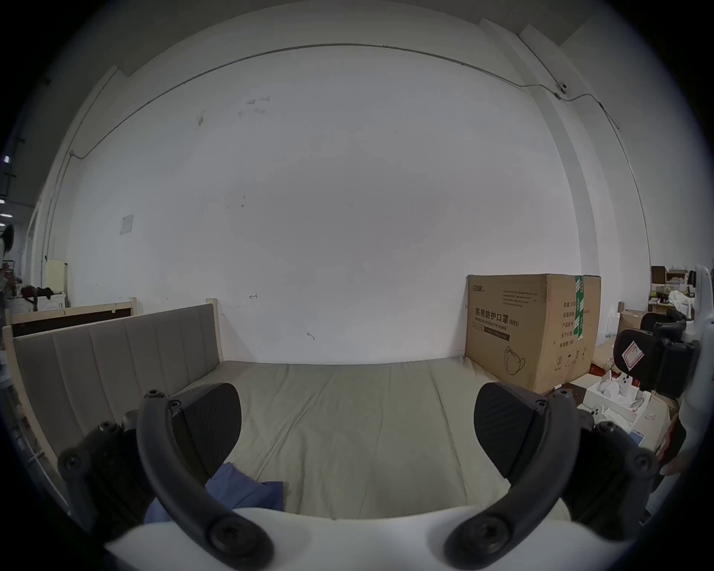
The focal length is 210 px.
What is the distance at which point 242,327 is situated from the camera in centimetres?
110.7

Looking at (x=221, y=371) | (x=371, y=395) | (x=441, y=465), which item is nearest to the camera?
(x=441, y=465)

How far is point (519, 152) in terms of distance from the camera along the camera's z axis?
113.1cm

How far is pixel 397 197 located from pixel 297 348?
40.52 inches

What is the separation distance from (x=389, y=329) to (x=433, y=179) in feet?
3.091

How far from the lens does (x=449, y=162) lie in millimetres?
1133

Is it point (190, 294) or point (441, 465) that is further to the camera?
point (190, 294)

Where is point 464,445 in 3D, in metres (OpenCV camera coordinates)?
(0.297, 0.444, 0.429)

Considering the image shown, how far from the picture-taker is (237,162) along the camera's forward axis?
3.536ft

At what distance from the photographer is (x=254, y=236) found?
43.27 inches

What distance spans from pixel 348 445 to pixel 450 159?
156.6 cm

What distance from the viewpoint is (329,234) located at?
1.121 metres

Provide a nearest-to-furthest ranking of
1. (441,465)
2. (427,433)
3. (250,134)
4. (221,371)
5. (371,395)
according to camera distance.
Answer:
(441,465)
(427,433)
(371,395)
(221,371)
(250,134)

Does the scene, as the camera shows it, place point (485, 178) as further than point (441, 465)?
Yes

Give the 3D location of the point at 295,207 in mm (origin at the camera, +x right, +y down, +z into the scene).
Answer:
(-349, -447, 1107)

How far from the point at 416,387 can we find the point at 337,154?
1319 mm

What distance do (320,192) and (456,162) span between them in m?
0.899

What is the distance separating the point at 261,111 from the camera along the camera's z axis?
1074 millimetres

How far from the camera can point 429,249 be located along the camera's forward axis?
1.147m

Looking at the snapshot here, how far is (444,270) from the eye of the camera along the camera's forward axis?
1.155 meters

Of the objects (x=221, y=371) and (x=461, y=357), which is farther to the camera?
(x=461, y=357)

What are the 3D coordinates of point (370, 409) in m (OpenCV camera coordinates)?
(0.046, 0.440, 0.674)

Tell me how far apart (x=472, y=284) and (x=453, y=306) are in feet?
0.554
